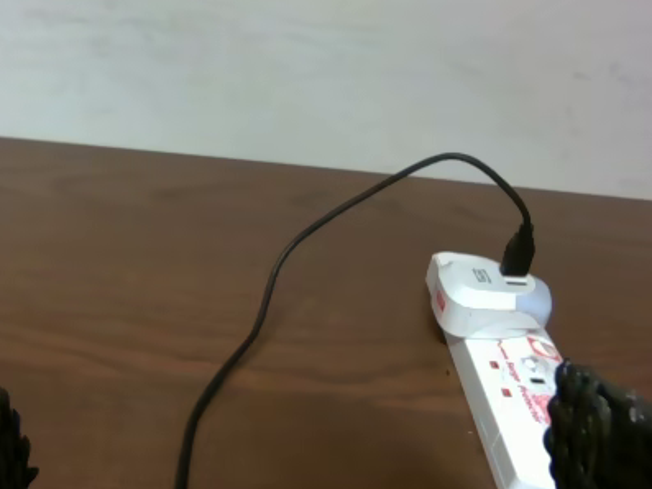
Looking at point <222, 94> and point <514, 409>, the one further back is point <222, 94>.
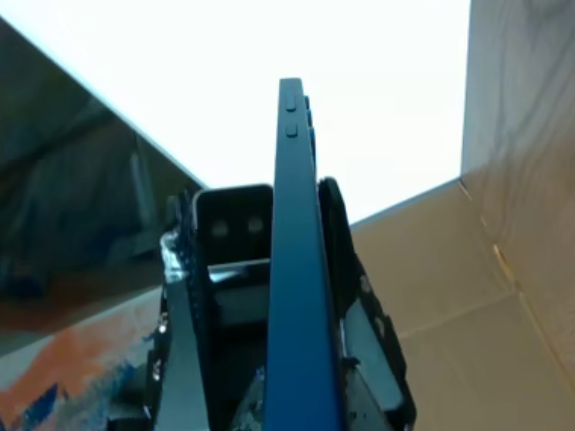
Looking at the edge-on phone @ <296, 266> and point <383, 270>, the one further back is point <383, 270>.
